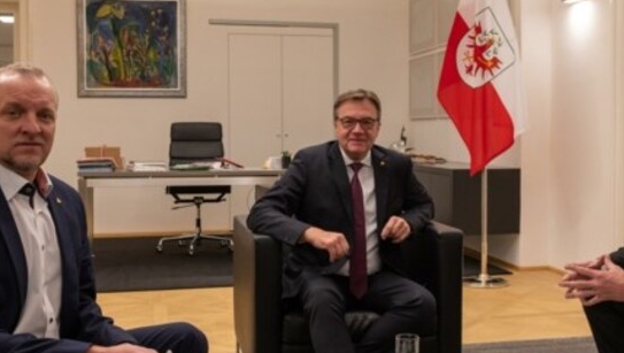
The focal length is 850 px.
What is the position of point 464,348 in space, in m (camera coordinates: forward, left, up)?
(3.93, -0.71, -0.80)

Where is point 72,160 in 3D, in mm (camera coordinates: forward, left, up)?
(8126, 2255, 150)

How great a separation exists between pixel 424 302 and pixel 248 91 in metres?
5.66

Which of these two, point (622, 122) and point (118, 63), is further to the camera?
point (118, 63)

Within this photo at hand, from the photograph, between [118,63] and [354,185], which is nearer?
[354,185]

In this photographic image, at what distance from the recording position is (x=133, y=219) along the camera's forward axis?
27.2ft

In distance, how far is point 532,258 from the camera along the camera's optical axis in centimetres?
620

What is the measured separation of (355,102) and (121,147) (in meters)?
5.39

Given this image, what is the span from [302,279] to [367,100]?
71cm

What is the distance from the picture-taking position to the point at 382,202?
3213 millimetres

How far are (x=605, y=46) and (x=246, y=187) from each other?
4.05m

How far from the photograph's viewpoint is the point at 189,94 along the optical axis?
825 cm

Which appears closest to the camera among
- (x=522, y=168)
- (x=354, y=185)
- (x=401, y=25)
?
(x=354, y=185)

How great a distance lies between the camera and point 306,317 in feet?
9.59

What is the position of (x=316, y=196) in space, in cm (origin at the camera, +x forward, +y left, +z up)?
(318, -2, -7)

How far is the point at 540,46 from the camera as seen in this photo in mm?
6076

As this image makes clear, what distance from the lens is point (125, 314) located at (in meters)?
4.81

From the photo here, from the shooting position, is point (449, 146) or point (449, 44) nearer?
point (449, 44)

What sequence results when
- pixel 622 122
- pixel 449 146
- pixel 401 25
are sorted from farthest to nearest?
pixel 401 25, pixel 449 146, pixel 622 122

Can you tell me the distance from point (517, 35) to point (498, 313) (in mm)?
2274

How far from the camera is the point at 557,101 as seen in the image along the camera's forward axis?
5.98 metres

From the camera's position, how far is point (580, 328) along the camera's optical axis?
4.34 metres

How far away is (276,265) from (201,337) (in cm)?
83
